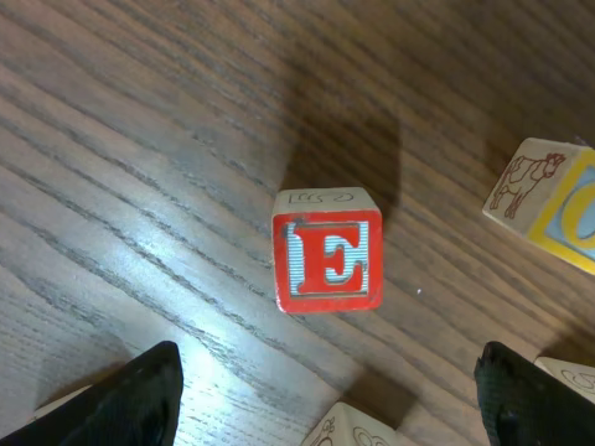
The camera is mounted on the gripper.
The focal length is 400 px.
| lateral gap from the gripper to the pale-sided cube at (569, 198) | Right: 68 mm |
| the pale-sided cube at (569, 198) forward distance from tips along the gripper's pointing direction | 32 mm |
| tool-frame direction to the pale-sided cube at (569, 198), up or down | Up |
